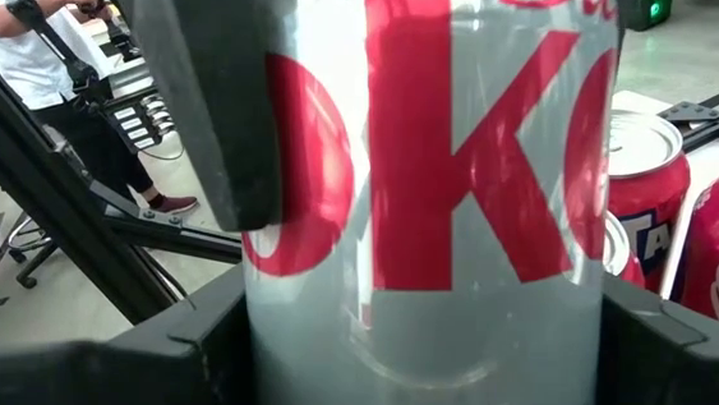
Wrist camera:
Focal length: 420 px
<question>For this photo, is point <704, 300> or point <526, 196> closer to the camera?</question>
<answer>Point <526, 196>.</answer>
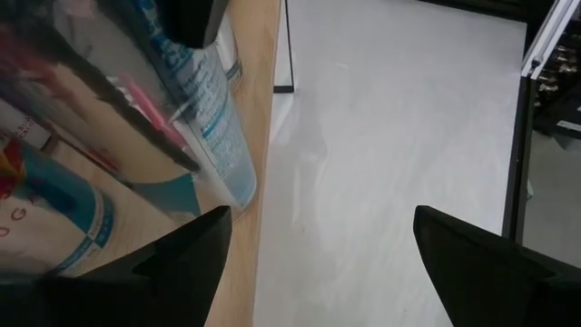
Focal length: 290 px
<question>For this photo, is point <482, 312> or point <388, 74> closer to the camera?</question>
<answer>Point <482, 312>.</answer>
